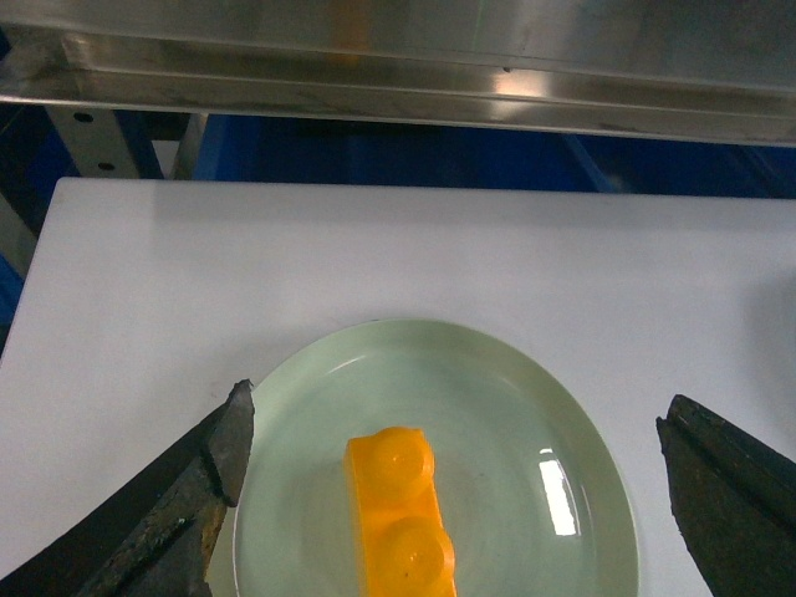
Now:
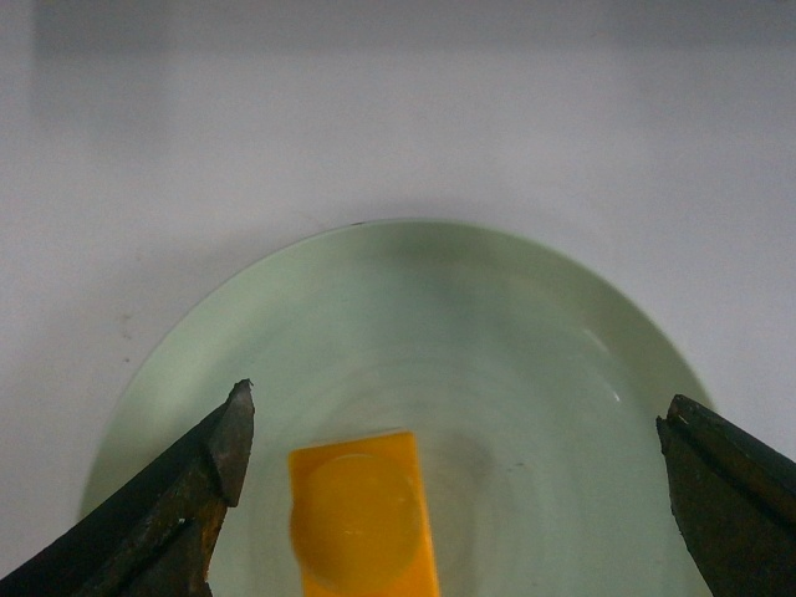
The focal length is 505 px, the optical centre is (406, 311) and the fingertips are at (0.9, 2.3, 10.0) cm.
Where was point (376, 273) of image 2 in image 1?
[385, 353]
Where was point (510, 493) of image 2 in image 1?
[477, 493]
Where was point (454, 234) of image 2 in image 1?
[436, 329]
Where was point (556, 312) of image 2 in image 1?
[503, 381]
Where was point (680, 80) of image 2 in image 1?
[559, 245]
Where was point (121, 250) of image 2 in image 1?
[211, 340]
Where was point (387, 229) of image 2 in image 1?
[393, 324]
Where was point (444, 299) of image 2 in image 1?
[430, 371]
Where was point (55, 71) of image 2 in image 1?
[168, 231]
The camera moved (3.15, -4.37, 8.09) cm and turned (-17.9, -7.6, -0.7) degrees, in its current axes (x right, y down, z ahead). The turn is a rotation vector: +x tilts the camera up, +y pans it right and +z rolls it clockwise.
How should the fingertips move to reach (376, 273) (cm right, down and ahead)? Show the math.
Match in image 1: (385, 353)
Lens distortion: small
Without the rotation = (385, 353) rotated by (17.9, 7.6, 0.7) degrees = (453, 193)
Parallax in y = 193 − 273 = -80 px
Pixels from centre = 193 − 311 = -118 px
Depth = (focal length × move down − pixels from centre × move ahead) / parallax = (505 × (-4.37) − (-118) × 8.09) / (-80) = (-2206.85 − (-954.62)) / (-80) = -1252.23 / (-80) = 15.7 cm
Right of the camera = (x − centre x) × depth / focal length = (376 − 406) × 15.7 / 505 = -0.9 cm
Down from the camera = (y − centre y) × depth / focal length = (273 − 311) × 15.7 / 505 = -1.2 cm
Offset = (right, down, depth) − fingertips = (-0.9, -1.2, 15.7) − (0.9, 2.3, 10.0) = (-1.8, -3.5, 5.7) cm
Between the fingers? no
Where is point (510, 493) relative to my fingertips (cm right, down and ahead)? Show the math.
Match in image 1: (477, 493)
Lens distortion: small
Without the rotation = (477, 493) rotated by (17.9, 7.6, 0.7) degrees = (540, 331)
Parallax in y = 331 − 493 = -162 px
Pixels from centre = 331 − 311 = 20 px
Depth = (focal length × move down − pixels from centre × move ahead) / parallax = (505 × (-4.37) − 20 × 8.09) / (-162) = (-2206.85 − 161.8) / (-162) = -2368.65 / (-162) = 14.6 cm
Right of the camera = (x − centre x) × depth / focal length = (510 − 406) × 14.6 / 505 = 3.0 cm
Down from the camera = (y − centre y) × depth / focal length = (493 − 311) × 14.6 / 505 = 5.3 cm
Offset = (right, down, depth) − fingertips = (3.0, 5.3, 14.6) − (0.9, 2.3, 10.0) = (2.1, 3.0, 4.6) cm
Between the fingers? no
